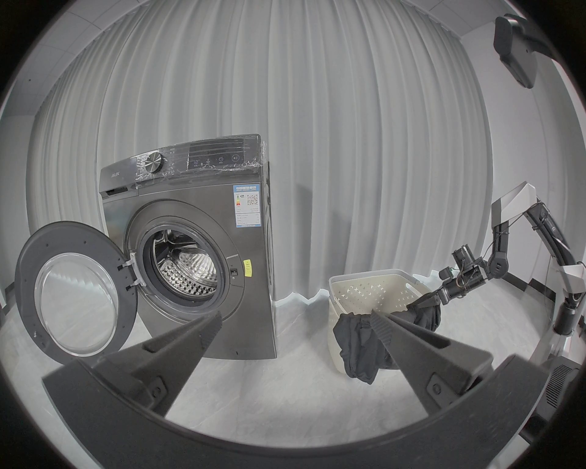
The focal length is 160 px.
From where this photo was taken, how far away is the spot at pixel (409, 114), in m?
The camera is 0.701 m from the spot at pixel (409, 114).
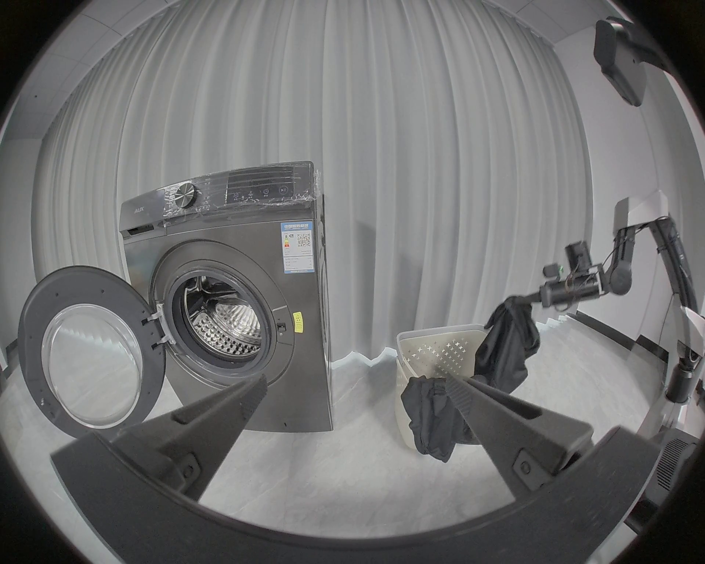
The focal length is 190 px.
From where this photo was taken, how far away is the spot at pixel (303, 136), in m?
The camera is 0.727 m from the spot at pixel (303, 136).
